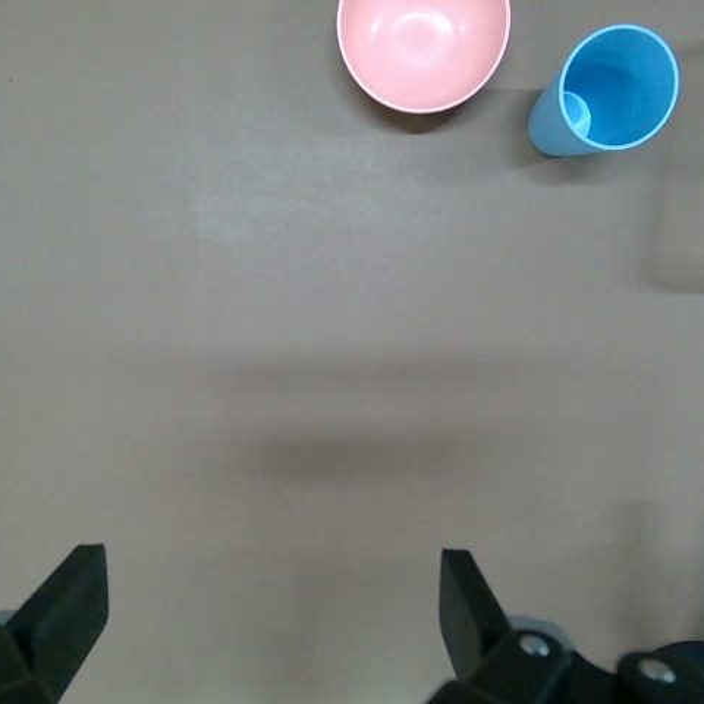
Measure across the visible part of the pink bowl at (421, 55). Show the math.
True span: about 12.6 cm
Edges: (343, 56), (502, 56)
Span in the image = 502 - 343 = 159 px
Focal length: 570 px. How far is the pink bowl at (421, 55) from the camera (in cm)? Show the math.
Depth = focal length * true span / span in the image = 570 * 12.6 / 159 = 45.2 cm
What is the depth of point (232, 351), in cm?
54.3
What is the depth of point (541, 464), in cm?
55.5
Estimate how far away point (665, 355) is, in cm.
53.4
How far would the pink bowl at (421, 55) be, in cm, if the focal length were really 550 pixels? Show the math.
Depth = focal length * true span / span in the image = 550 * 12.6 / 159 = 43.6 cm
